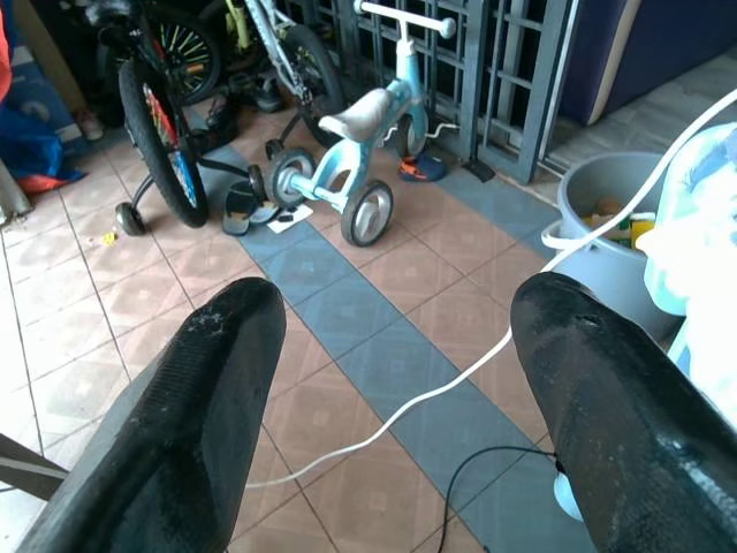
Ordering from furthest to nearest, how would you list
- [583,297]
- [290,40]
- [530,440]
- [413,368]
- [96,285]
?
[290,40] → [96,285] → [413,368] → [530,440] → [583,297]

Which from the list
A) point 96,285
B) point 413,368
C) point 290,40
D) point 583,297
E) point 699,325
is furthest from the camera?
point 290,40

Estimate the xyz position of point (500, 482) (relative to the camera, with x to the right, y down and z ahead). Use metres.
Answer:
(0.225, 0.365, 0.823)

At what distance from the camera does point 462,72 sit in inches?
51.64

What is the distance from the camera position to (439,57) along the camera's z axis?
1.332m

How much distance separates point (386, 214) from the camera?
1.212 meters

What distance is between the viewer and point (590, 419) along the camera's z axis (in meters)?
0.070

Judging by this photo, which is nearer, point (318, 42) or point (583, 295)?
point (583, 295)

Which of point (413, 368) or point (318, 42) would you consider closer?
point (413, 368)

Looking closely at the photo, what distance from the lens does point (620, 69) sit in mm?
1354

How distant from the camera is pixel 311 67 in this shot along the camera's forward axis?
145.3cm

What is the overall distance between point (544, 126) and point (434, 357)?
0.667 m

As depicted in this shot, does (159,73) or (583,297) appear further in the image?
(159,73)

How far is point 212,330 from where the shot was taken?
7.1 centimetres

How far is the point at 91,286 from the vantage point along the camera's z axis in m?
1.241

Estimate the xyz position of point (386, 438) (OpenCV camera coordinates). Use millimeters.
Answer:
(27, 311, 895)

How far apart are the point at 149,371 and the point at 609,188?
106.3 cm

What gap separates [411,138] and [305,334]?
2.259 ft

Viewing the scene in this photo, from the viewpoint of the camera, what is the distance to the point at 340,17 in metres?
1.628

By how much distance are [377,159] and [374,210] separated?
350 mm

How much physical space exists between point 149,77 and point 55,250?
22.37 inches

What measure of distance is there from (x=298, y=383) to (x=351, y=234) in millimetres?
378

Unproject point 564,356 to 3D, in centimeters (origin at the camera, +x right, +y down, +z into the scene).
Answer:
(3.2, 1.3, 7.7)
